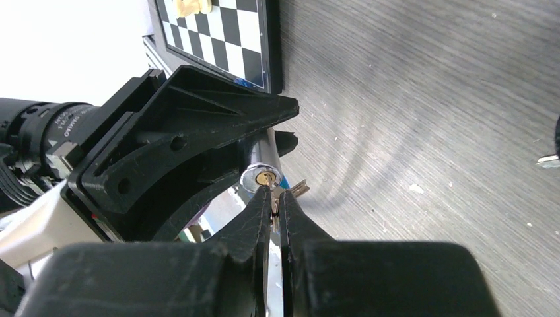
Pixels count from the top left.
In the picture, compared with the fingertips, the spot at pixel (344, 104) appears higher.
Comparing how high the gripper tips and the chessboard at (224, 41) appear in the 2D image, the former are lower.
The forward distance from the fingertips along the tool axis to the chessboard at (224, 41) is 0.22 m.
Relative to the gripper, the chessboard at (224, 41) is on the left.
